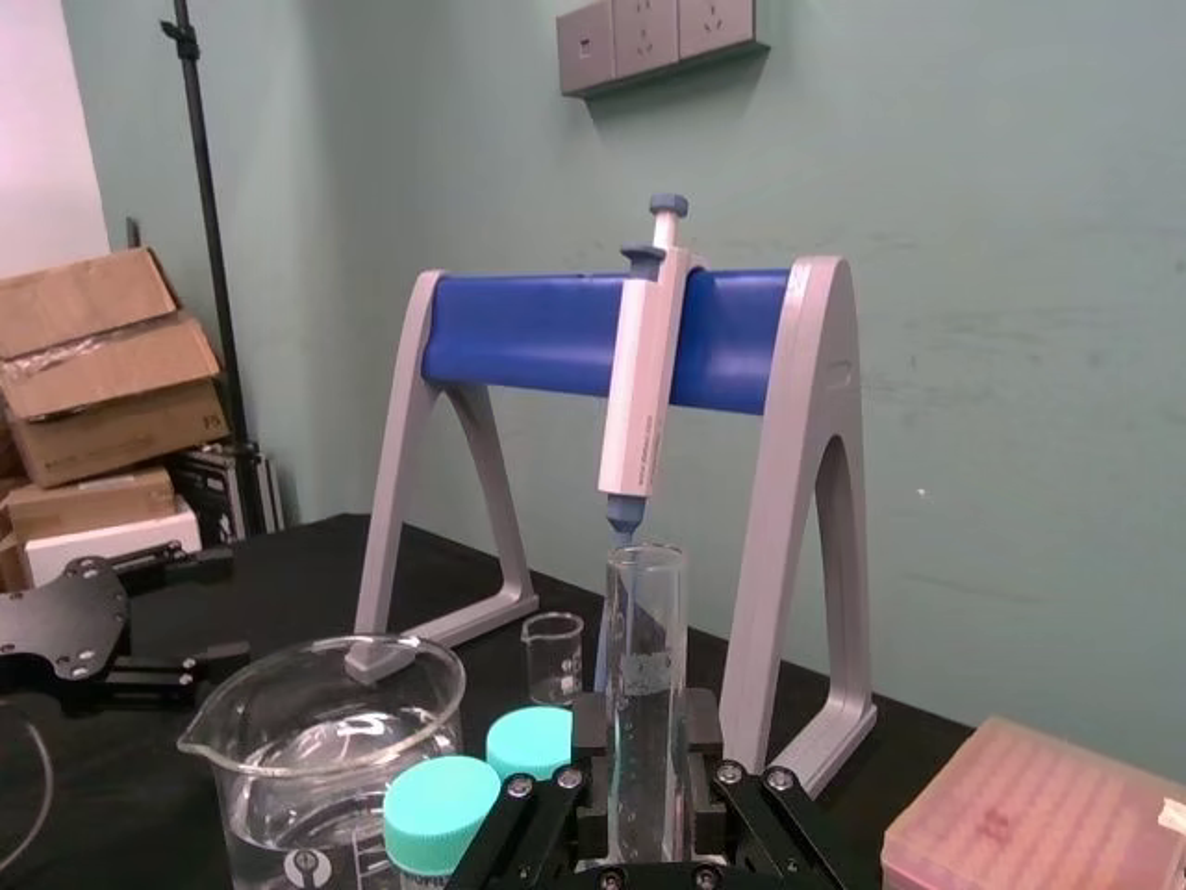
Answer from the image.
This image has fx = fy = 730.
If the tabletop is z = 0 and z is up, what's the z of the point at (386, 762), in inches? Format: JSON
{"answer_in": 4.4}
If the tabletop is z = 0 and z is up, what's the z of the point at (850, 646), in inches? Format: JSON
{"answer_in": 2.4}
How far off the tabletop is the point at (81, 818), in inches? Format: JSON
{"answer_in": 0.0}
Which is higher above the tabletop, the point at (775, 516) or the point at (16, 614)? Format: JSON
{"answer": "point at (775, 516)"}
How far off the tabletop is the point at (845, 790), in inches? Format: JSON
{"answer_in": 0.0}
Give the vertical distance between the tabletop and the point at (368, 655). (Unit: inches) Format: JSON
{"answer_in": 4.4}
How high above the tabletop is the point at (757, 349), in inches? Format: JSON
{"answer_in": 9.1}
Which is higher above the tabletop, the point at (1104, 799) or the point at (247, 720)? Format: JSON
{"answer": "point at (247, 720)"}
